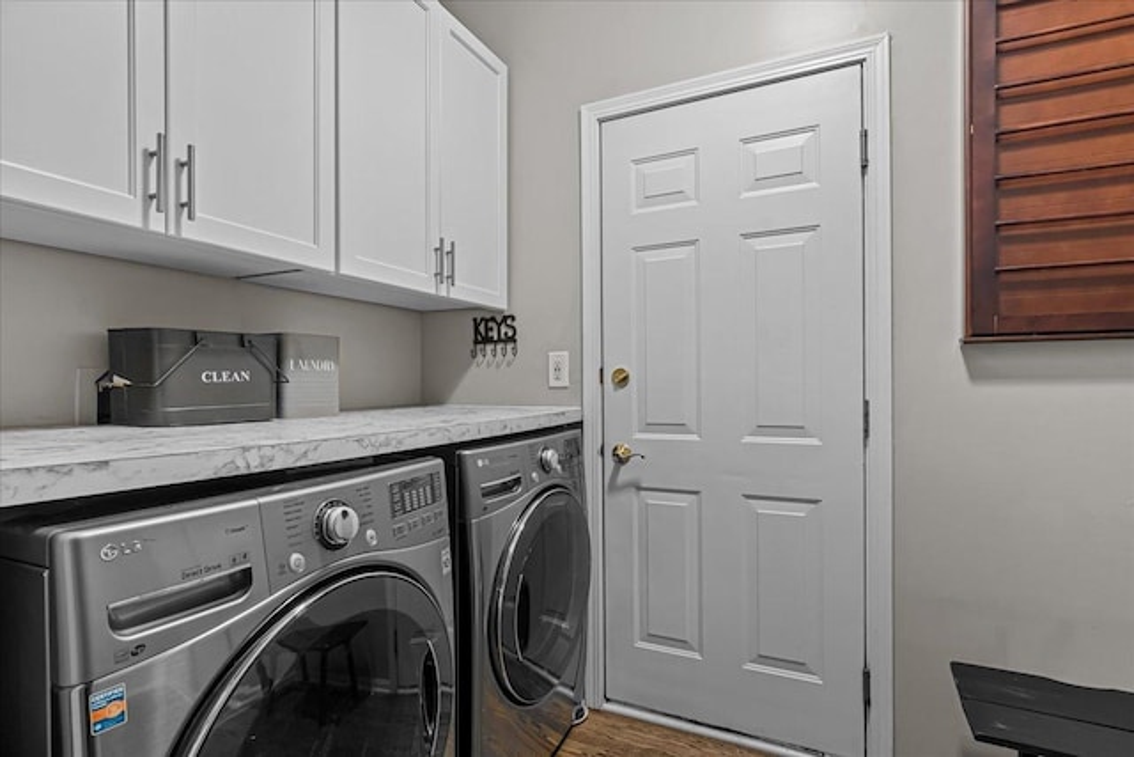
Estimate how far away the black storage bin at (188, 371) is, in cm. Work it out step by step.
Edges: (99, 382), (277, 382)
Real span ≈ 38.6 cm
Span in pixels = 277 − 99 = 178 px
Focal length ≈ 600 px
Distance from the camera = focal length × real span / span in pixels = 600 × 38.6 / 178 = 130.1 cm
